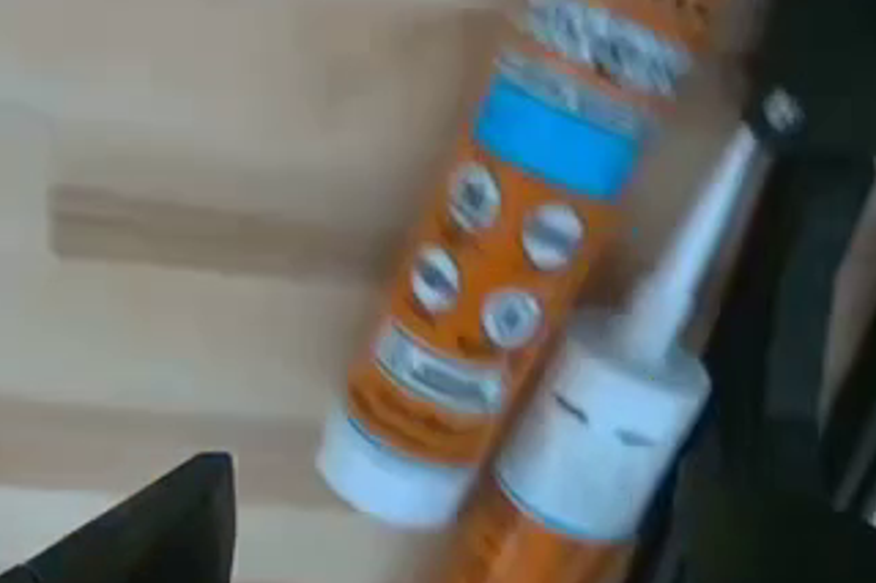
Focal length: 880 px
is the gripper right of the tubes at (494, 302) No
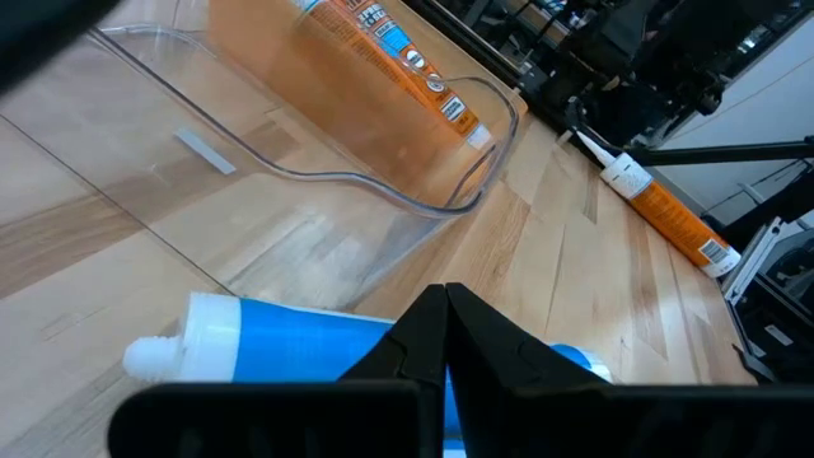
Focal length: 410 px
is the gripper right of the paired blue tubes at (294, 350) Yes
